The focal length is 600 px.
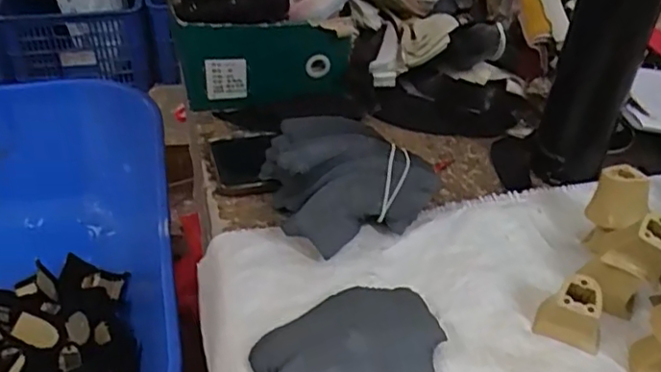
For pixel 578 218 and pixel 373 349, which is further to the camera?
pixel 578 218

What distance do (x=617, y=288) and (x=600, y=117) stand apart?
17.1 cm

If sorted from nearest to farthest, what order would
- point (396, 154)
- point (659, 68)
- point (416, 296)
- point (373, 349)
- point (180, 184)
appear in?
point (373, 349)
point (416, 296)
point (396, 154)
point (659, 68)
point (180, 184)

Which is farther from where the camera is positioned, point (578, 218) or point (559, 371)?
point (578, 218)

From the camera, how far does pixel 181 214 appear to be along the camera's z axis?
1097mm

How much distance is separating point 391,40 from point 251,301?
41.1 centimetres

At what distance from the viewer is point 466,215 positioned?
1.690 feet

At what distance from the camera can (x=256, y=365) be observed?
38.1 cm

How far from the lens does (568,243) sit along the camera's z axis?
1.633ft

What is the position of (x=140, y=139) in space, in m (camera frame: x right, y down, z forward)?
(-0.255, -0.062, 0.816)

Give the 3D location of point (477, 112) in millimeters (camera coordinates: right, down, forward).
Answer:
(159, -79, 651)

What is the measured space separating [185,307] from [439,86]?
1.898 feet

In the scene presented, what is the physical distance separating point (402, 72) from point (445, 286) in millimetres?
288

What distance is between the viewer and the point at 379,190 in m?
0.48

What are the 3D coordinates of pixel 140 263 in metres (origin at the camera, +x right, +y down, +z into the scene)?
(-0.244, 0.100, 0.780)

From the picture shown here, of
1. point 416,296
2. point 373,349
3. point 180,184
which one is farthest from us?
point 180,184

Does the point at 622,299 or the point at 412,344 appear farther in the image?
the point at 622,299

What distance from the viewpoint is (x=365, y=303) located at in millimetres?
420

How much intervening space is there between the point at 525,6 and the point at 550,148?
20.4 centimetres

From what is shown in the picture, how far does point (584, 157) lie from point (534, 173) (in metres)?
0.05

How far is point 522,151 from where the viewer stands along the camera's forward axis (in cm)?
62.2

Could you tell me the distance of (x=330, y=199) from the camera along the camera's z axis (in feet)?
1.51

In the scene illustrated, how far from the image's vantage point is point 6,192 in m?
0.85
